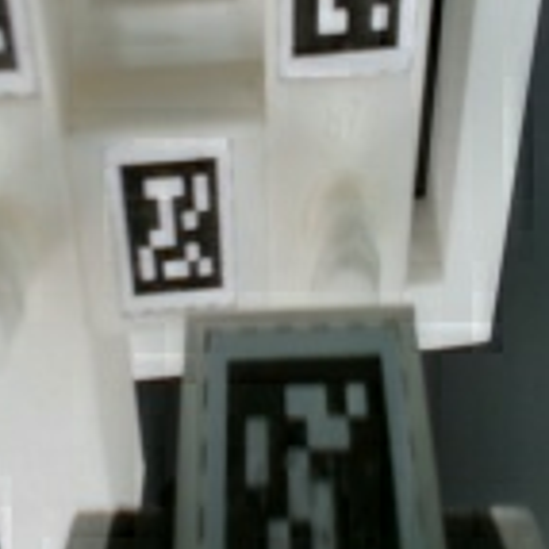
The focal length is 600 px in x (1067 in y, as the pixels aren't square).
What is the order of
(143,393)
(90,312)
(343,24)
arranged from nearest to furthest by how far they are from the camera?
(343,24) → (90,312) → (143,393)

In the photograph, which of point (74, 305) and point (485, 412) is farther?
point (485, 412)

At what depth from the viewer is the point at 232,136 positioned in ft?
0.397

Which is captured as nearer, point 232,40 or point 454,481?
point 232,40

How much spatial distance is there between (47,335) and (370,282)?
72 mm

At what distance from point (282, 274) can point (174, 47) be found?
3.6 cm

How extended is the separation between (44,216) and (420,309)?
0.157 meters

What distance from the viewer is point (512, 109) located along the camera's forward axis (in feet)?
0.680

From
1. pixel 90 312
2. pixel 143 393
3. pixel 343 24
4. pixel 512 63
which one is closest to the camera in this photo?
pixel 343 24

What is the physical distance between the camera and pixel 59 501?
0.155 meters

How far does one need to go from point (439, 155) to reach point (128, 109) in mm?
147

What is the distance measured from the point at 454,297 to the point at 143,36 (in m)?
0.154

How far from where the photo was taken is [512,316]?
281 millimetres

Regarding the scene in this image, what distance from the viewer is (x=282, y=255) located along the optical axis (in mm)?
132

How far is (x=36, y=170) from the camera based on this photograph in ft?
0.394

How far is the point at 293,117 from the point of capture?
12.0 cm

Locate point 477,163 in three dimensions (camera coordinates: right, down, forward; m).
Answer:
(0.072, -0.022, 0.216)

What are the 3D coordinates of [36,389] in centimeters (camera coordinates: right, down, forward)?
(-5.5, 1.5, 14.1)

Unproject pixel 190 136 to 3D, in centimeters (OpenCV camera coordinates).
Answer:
(-1.7, -1.6, 12.0)

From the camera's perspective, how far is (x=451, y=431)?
1.012ft

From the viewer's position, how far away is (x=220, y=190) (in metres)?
0.126

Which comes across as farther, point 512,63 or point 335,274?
point 512,63

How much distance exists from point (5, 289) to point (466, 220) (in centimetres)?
16.4
